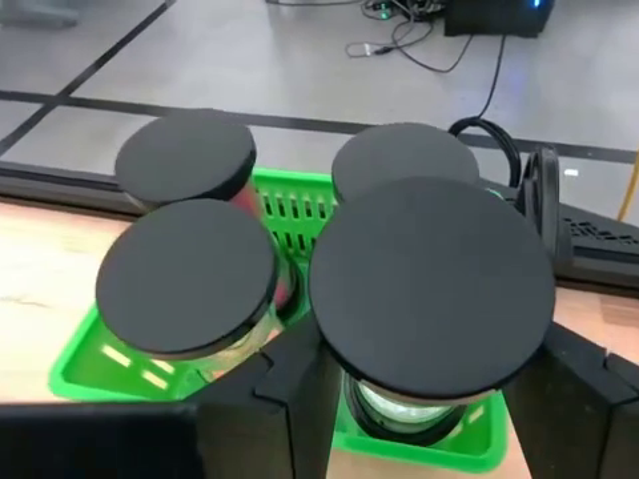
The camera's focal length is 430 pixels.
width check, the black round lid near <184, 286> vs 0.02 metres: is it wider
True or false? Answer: true
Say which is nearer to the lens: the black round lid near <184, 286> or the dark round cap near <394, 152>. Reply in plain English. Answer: Between the black round lid near <184, 286> and the dark round cap near <394, 152>, the one more in the foreground is the black round lid.
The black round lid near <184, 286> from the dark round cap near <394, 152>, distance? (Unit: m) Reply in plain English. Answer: As the crow flies, the black round lid near <184, 286> to the dark round cap near <394, 152> is 0.078 metres.
